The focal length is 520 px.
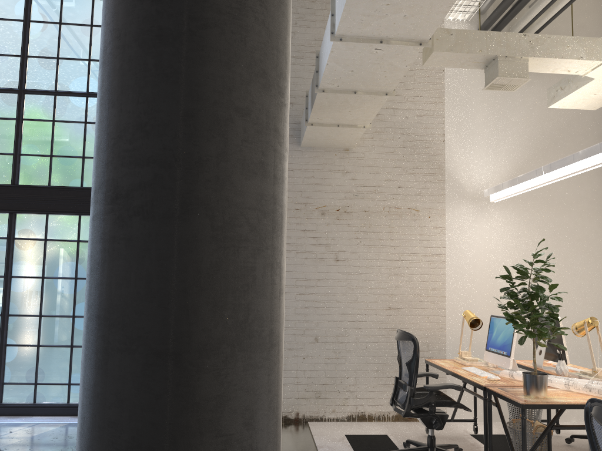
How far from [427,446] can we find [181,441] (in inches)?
144

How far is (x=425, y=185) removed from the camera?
5933 millimetres

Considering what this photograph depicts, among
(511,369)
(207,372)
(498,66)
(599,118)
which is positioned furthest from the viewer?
(599,118)

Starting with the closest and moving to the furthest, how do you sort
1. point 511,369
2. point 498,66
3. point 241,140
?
point 241,140
point 498,66
point 511,369

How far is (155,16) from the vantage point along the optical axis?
1242 millimetres

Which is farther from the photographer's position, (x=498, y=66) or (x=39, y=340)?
(x=39, y=340)

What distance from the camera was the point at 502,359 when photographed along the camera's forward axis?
4.33 meters

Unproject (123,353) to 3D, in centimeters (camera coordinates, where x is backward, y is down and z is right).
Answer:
(-118, 27, -40)

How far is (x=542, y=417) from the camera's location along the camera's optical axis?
5.79 metres

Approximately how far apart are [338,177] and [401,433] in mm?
2770

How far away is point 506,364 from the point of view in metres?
4.25

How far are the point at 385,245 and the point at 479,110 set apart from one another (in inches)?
76.7

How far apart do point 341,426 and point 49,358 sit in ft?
10.7

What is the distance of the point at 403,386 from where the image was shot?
14.0ft

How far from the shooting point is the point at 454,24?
615 centimetres

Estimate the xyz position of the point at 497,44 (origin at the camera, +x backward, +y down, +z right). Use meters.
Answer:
(-3.66, -1.33, 1.38)

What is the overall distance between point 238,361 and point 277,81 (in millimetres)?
722

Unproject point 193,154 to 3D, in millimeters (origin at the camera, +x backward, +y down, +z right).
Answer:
(-1210, -183, -249)

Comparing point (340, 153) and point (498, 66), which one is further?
point (340, 153)

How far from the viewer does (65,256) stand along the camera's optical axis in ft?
19.2

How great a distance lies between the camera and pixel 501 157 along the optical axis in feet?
19.8

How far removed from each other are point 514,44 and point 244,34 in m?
3.02

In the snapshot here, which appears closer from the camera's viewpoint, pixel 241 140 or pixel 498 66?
pixel 241 140
